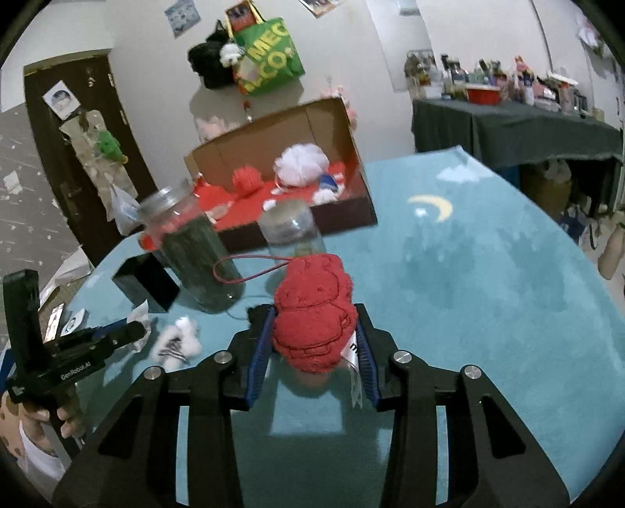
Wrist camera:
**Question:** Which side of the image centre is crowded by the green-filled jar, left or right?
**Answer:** Left.

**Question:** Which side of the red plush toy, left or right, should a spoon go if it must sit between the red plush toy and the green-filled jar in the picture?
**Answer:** Left.

